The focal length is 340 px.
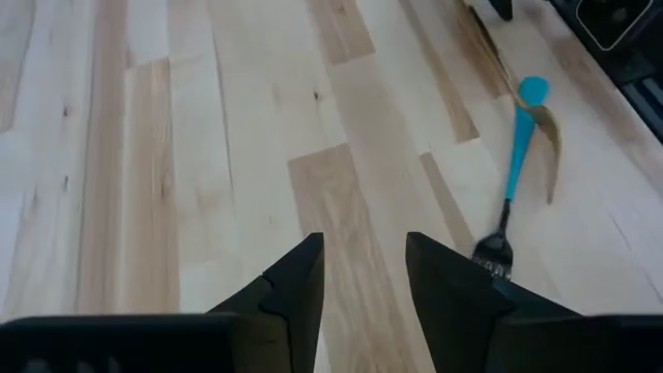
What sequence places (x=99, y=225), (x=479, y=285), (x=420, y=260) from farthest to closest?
(x=99, y=225) → (x=420, y=260) → (x=479, y=285)

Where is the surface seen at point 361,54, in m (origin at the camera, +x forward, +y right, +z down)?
(0.269, 0.021, -0.108)

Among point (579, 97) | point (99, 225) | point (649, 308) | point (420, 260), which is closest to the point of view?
point (420, 260)

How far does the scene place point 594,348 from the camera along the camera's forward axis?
38 millimetres

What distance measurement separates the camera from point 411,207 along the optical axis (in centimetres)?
21.4

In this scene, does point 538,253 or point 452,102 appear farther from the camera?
point 452,102

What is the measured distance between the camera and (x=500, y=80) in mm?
238

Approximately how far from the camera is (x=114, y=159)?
26.8 cm

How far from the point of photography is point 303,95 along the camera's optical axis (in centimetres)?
26.1

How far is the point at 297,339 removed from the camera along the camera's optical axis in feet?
0.22

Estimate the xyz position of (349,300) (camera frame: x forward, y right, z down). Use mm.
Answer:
(198, 9, 66)

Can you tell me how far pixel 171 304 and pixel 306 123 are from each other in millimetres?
153

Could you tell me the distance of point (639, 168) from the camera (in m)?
0.20

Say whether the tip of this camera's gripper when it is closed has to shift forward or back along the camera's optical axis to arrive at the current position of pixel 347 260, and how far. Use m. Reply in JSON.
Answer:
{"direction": "forward", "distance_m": 0.098}

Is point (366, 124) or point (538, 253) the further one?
point (366, 124)

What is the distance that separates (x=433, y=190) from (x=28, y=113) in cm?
36.3

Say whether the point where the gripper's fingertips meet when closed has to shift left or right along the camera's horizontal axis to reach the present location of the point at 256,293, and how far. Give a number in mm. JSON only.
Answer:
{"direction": "left", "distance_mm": 25}

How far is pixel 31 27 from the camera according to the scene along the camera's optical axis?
0.35 m

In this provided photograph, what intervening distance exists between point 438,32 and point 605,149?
0.472 ft

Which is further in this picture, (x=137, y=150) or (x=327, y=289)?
(x=137, y=150)

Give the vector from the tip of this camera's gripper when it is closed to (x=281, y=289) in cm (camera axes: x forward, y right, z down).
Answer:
(-4.2, -2.1, 0.1)

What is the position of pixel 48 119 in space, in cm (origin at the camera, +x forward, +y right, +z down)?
(29.8, -25.7, -6.3)

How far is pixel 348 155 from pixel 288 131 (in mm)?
51

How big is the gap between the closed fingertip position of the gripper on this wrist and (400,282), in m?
0.10

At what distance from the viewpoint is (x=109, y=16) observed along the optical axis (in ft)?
1.12

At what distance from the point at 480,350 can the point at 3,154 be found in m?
0.39
